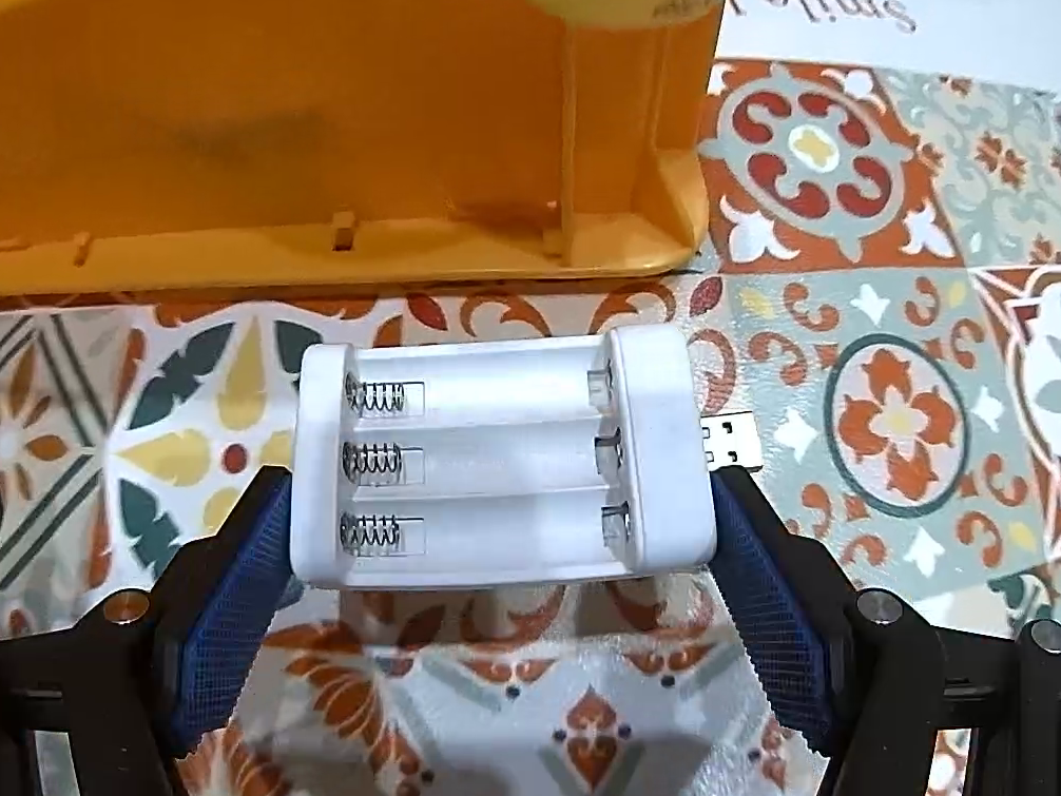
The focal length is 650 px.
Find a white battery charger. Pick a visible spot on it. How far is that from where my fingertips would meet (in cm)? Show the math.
Where the fingertips would meet: at (506, 487), depth ≈ 12.9 cm
White battery charger: at (529, 459), depth ≈ 11.5 cm
Forward = object depth - fingertip depth = 11.5 - 12.9 = -1.4 cm
Right of the fingertips ≈ 0.4 cm
Down from the fingertips ≈ -0.9 cm
Total distance = √(forward² + right² + down²) = √((-1.4)² + 0.4² + (-0.9)²) = 1.7 cm
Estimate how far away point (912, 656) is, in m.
0.06
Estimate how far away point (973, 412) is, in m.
0.15
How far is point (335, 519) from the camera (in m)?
0.11
